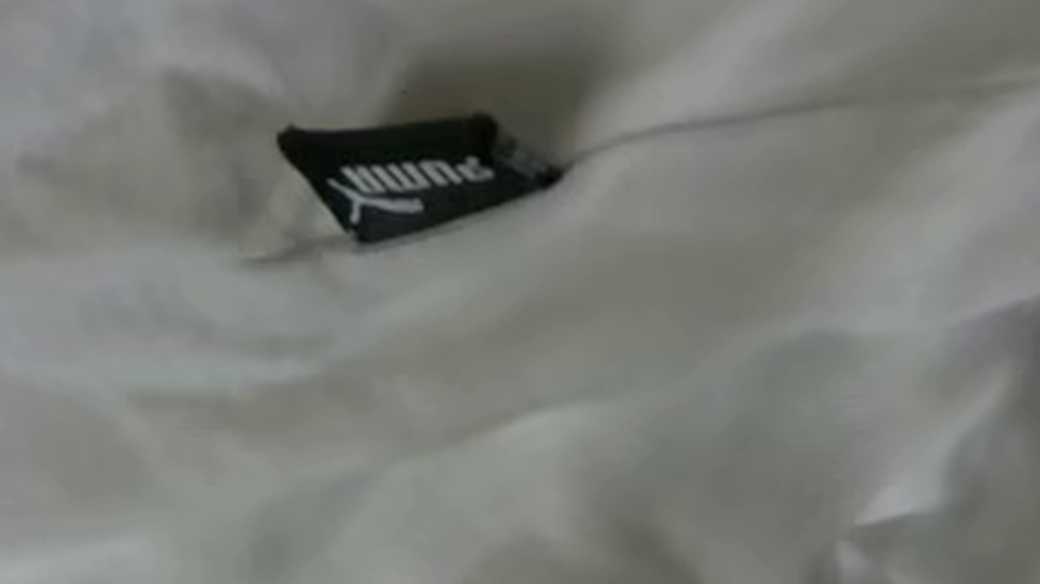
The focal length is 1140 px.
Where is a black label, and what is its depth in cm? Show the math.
Location: (411, 176)
Edges: (313, 188), (558, 169)
Apparent span = √((558 − 313)² + (188 − 169)²) = 246 px
Real span ≈ 2.2 cm
Depth = focal length × real span ÷ apparent span = 1140 × 2.2 ÷ 246 = 10.2 cm
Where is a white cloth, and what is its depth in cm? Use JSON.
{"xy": [1024, 22], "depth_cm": 9.2}
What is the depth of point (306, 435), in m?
0.120
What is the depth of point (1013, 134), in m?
0.096
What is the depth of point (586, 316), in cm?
10.8
